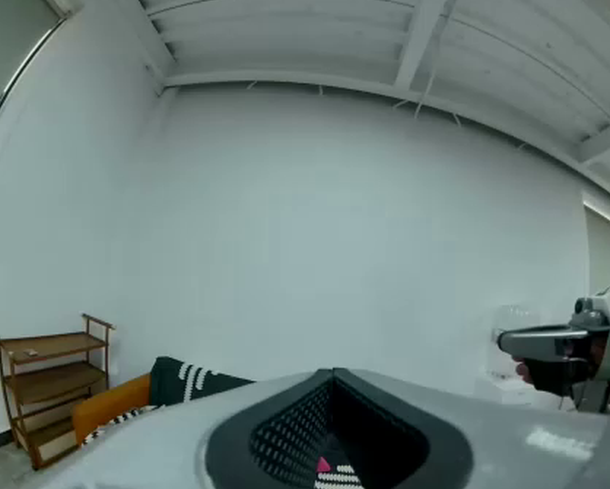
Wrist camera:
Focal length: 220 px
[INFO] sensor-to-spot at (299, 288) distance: 1.3 m.
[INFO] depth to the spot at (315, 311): 1.3 m.
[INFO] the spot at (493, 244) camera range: 1.2 m.
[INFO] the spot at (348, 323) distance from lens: 1.2 m.
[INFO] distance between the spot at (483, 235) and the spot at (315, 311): 1.3 m.
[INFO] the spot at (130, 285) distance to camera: 1.4 m.
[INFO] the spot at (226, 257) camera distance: 1.4 m.
